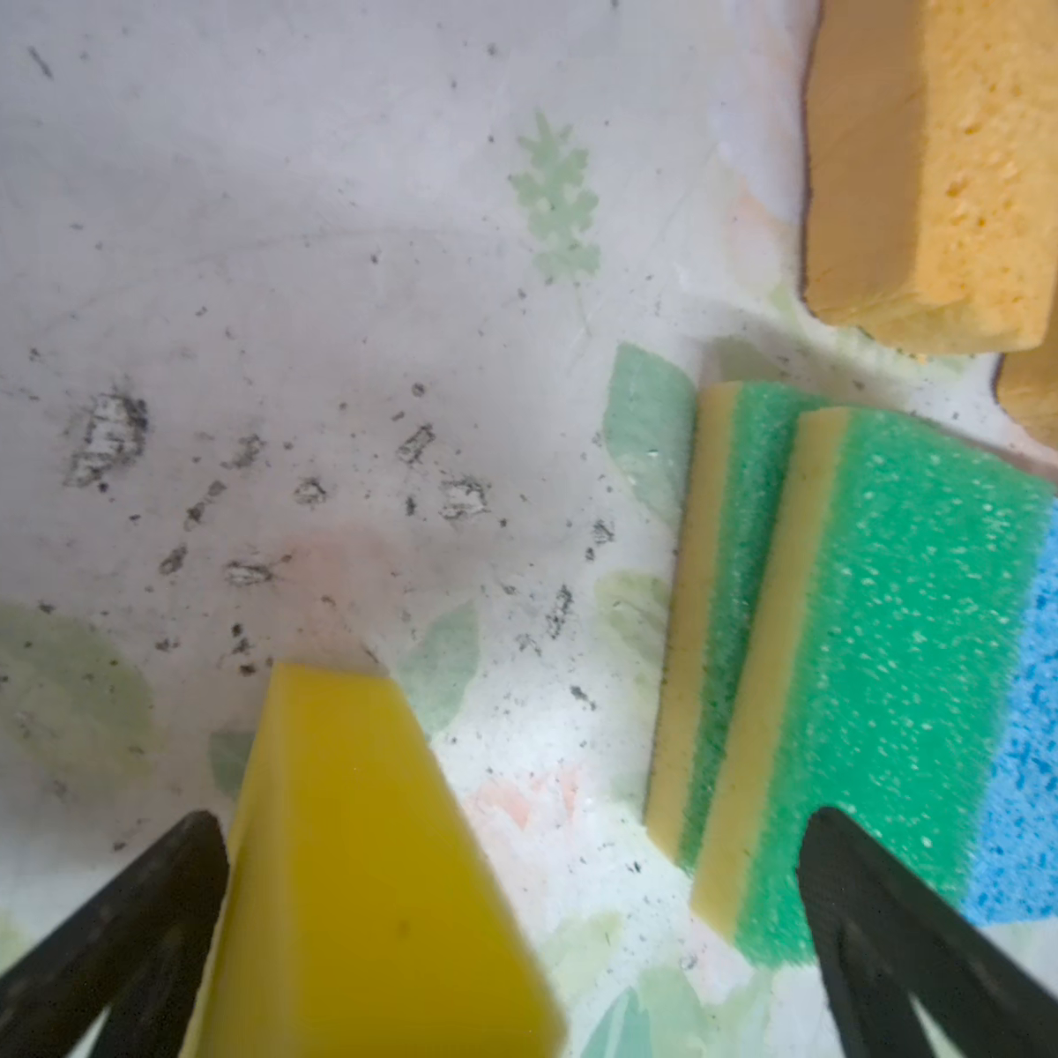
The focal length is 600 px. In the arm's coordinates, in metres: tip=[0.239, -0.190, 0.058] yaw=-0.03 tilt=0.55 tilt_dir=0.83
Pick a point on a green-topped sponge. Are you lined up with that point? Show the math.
Green-topped sponge: pixel (746, 413)
Where the gripper would land: (433, 730)
Gap right in the picture ~ 0.073 m
Gap up in the picture ~ 0.070 m
Picture right, in the arm's axes = (cos(yaw), sin(yaw)) = (cos(-0.03), sin(-0.03)) = (1.000, -0.030)
Picture up, in the arm's axes = (-sin(yaw), cos(yaw)) = (0.030, 1.000)
Move = gap right * picture right + gap up * picture up = 0.073 * (1.000, -0.030) + 0.070 * (0.030, 1.000) = (0.075, 0.068) m
Target = tip + move = (0.239, -0.190) + (0.075, 0.068) = (0.314, -0.122) m
Distance to move = sqrt(0.075**2 + 0.068**2) = 0.101 m
Lined up (within 0.02 m)? 0.101 >= 0.02, so no
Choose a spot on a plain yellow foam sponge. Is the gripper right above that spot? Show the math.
Plain yellow foam sponge: pixel (946, 85)
Where the gripper would land: (433, 730)
Gap right in the picture ~ 0.113 m
Gap up in the picture ~ 0.139 m
Picture right, in the arm's axes = (cos(yaw), sin(yaw)) = (cos(-0.03), sin(-0.03)) = (1.000, -0.030)
Picture up, in the arm's axes = (-sin(yaw), cos(yaw)) = (0.030, 1.000)
Move = gap right * picture right + gap up * picture up = 0.113 * (1.000, -0.030) + 0.139 * (0.030, 1.000) = (0.117, 0.136) m
Target = tip + move = (0.239, -0.190) + (0.117, 0.136) = (0.356, -0.054) m
Distance to move = sqrt(0.117**2 + 0.136**2) = 0.179 m
Lined up (within 0.02 m)? 0.179 >= 0.02, so no
